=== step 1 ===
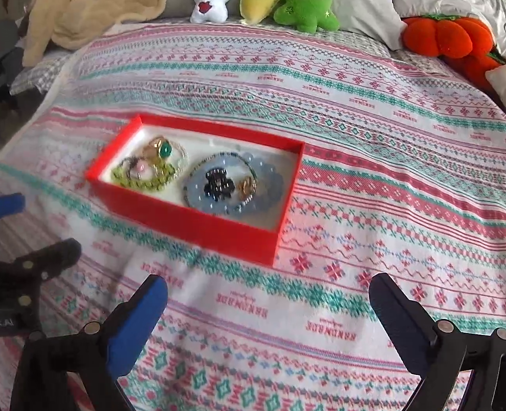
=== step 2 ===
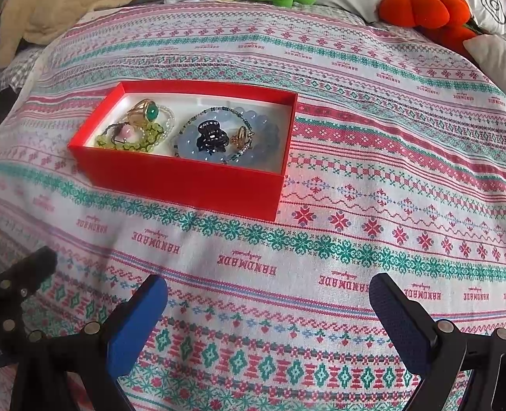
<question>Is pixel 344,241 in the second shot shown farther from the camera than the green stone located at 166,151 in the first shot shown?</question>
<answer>nope</answer>
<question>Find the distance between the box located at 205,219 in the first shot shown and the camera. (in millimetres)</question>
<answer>157</answer>
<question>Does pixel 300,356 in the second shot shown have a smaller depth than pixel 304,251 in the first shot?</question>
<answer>yep</answer>
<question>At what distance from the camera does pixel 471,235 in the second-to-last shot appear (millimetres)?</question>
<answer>187</answer>
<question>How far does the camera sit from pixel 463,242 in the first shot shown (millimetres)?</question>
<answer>183</answer>
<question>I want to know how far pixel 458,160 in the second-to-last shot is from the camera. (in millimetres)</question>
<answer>244</answer>
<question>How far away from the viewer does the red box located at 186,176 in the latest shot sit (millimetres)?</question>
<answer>151</answer>
